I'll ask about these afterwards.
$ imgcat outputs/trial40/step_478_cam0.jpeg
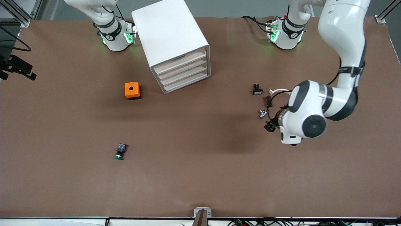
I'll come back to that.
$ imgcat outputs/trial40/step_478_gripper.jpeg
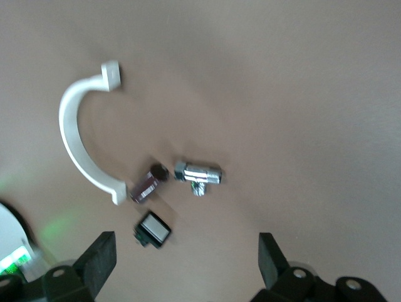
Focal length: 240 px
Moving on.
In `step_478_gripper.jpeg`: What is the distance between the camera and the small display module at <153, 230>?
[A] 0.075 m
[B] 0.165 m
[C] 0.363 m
[C] 0.363 m

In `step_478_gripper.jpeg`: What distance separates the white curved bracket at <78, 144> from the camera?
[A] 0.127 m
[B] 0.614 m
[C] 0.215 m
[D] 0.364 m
[D] 0.364 m

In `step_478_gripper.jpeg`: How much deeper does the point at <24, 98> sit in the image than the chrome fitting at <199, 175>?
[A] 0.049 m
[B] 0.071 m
[B] 0.071 m

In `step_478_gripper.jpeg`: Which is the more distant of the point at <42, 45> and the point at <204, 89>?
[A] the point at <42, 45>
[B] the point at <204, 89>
[A] the point at <42, 45>

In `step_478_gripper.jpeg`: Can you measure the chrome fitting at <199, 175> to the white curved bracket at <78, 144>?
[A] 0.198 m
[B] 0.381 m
[A] 0.198 m

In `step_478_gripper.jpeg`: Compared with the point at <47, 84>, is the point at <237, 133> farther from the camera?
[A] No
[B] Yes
[A] No

